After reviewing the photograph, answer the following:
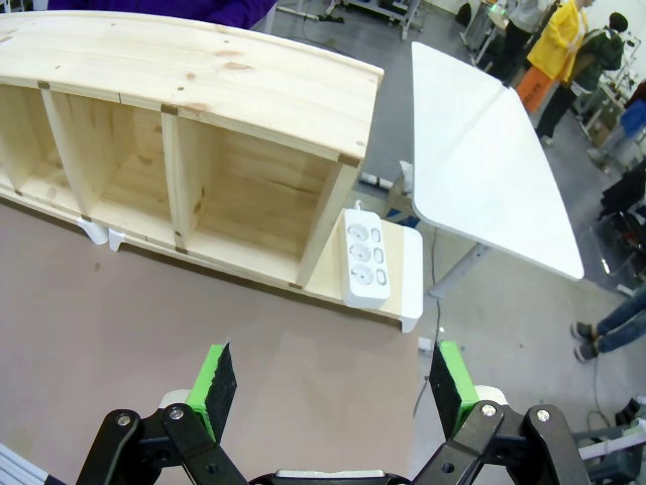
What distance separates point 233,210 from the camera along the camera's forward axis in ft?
1.985

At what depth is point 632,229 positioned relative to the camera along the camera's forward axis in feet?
7.940

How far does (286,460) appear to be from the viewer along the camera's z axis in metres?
0.472

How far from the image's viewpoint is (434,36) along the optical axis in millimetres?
4385

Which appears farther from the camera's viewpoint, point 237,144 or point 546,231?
point 546,231

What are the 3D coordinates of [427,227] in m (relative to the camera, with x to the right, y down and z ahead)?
(0.633, -0.139, 2.169)

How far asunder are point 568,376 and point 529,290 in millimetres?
608

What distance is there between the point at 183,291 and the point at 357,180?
1832 mm

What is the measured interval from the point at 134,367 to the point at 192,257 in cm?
19.7

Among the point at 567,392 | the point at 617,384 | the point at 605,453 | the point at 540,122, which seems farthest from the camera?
the point at 540,122

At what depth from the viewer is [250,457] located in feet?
1.516

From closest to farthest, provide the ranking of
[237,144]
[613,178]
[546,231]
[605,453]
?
[237,144]
[546,231]
[605,453]
[613,178]

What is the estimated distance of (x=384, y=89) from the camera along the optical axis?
3.050m

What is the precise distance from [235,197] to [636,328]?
226.3 centimetres

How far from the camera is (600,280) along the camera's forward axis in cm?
235.2

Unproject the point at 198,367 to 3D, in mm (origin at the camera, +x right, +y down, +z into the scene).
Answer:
(-190, 177, 516)

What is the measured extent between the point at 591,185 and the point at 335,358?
411.0cm

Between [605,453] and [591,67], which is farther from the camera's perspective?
[591,67]

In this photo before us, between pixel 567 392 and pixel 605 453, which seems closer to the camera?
pixel 605 453

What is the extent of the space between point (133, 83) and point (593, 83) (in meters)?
3.931

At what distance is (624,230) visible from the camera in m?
2.703

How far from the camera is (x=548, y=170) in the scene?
1.185 meters

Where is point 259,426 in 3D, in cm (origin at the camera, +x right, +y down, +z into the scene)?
(-9.3, 25.9, 49.1)
